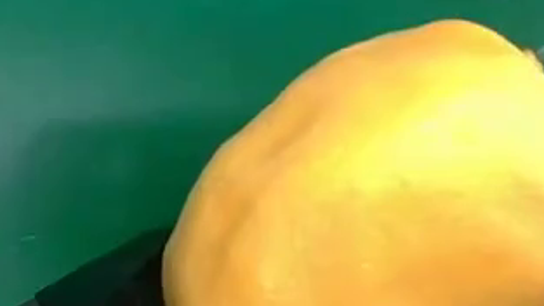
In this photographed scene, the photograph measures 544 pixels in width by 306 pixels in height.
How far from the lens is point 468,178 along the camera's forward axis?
0.224 ft

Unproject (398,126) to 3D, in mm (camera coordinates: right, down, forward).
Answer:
(15, -3, 68)

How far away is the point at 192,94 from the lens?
0.108 meters

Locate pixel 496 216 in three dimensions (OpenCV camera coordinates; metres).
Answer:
(0.028, 0.008, 0.070)

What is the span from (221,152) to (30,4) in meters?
0.052

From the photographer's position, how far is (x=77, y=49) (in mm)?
106

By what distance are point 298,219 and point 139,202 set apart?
51 millimetres

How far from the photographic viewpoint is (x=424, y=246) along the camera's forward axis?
7.0cm

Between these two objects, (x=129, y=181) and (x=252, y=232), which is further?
(x=129, y=181)

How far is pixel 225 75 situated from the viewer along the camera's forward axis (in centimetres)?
10.7

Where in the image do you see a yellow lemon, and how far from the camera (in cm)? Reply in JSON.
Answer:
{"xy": [379, 232], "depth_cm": 6.9}

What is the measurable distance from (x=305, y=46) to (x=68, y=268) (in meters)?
0.064

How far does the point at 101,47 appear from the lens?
0.106 meters

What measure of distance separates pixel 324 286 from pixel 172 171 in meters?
0.049

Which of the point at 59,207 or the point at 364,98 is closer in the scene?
the point at 364,98

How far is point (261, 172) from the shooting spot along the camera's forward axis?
73 millimetres

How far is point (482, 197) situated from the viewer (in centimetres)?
6.9
